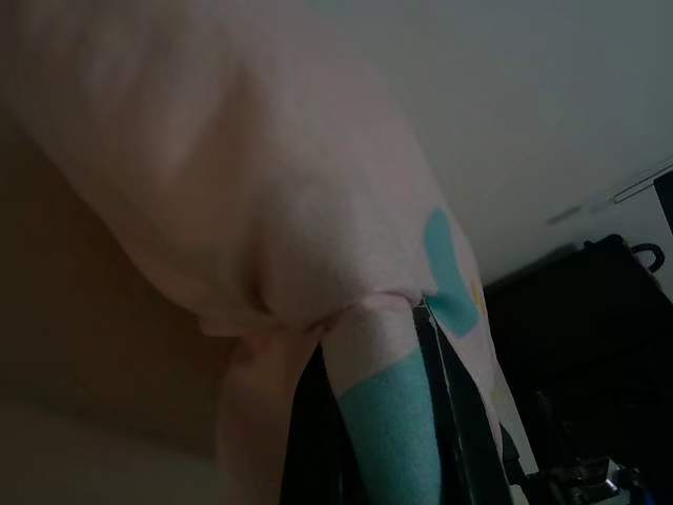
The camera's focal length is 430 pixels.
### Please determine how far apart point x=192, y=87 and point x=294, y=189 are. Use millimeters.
40 millimeters

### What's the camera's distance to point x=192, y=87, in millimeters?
99 millimeters

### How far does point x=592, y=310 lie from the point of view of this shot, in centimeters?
93.6 centimeters

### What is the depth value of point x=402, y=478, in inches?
2.4 inches

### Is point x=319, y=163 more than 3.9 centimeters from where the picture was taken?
yes

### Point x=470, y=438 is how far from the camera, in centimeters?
6.5 centimeters

